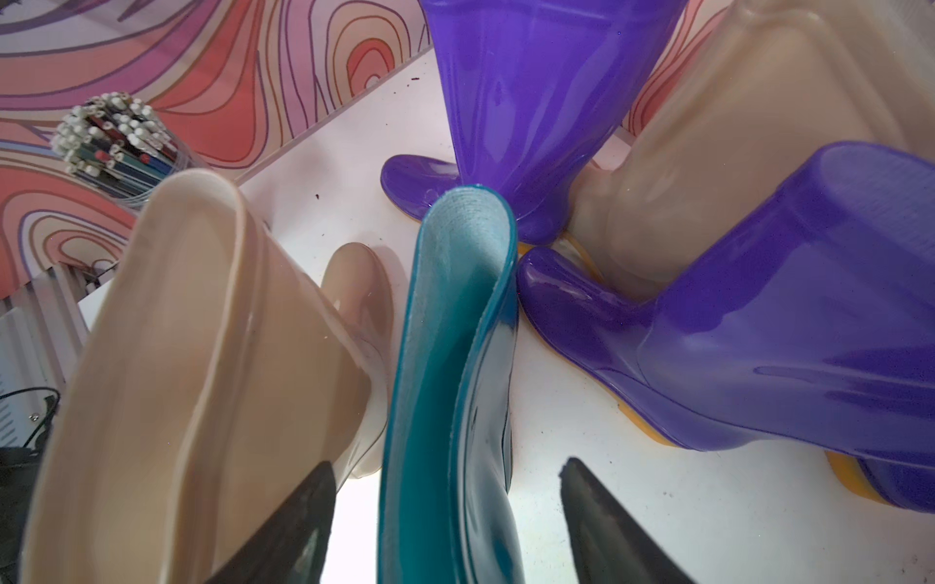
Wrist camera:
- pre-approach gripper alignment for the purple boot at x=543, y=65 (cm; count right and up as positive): (5.8, 11.6)
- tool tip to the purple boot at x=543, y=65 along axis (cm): 18.8
